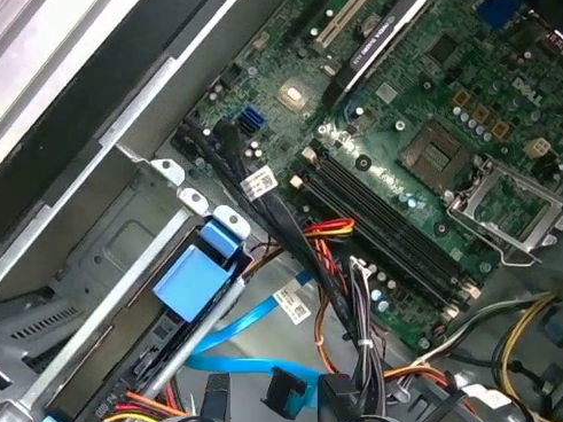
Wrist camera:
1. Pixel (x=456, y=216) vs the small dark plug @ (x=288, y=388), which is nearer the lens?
the small dark plug @ (x=288, y=388)
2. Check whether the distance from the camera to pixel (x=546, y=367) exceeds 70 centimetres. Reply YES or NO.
NO
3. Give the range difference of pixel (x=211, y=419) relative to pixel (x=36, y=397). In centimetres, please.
approx. -6.5 centimetres
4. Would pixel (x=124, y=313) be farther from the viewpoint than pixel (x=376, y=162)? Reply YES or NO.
NO
